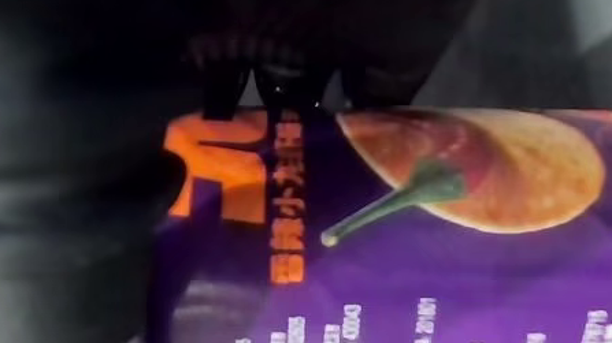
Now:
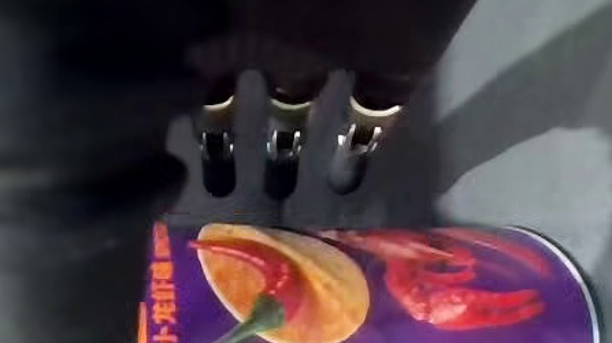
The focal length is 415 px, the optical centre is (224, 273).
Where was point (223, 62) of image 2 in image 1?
on the gripper
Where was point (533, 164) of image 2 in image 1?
out of view
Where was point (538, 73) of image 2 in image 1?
out of view
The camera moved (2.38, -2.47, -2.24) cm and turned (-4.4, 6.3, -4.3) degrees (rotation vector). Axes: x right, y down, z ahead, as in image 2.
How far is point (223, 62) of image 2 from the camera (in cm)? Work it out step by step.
Match in image 1: it moves with the camera, so can't triangulate
Depth by eye ≈ 6.5 cm
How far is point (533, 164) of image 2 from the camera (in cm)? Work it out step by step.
Match in image 1: out of view, so can't triangulate
Depth by eye ≈ 13.1 cm
